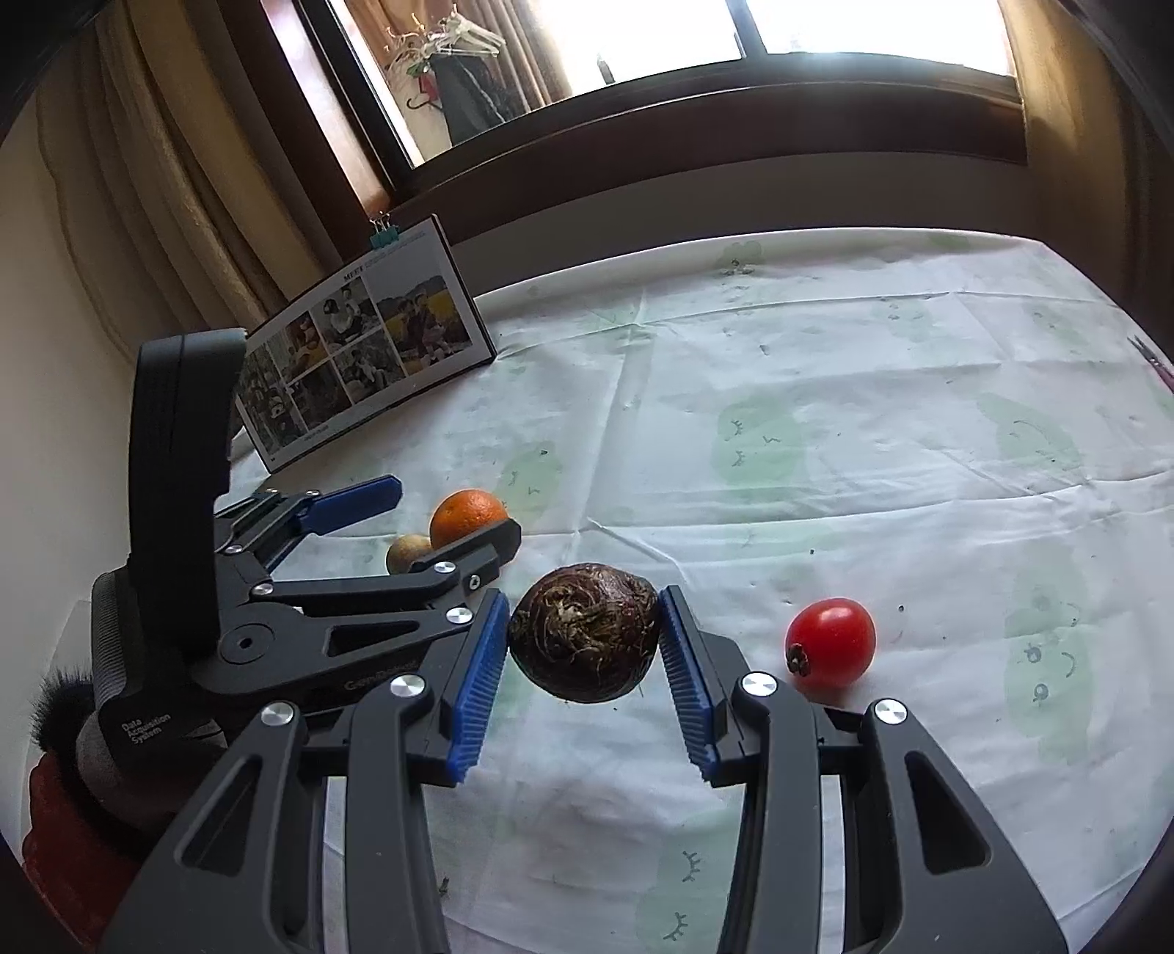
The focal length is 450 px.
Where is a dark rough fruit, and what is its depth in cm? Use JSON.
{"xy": [585, 630], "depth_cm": 10.4}
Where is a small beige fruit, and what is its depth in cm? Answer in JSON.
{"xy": [405, 548], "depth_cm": 20.7}
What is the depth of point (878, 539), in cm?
14.4
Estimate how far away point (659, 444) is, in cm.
22.4
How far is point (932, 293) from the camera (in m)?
0.23
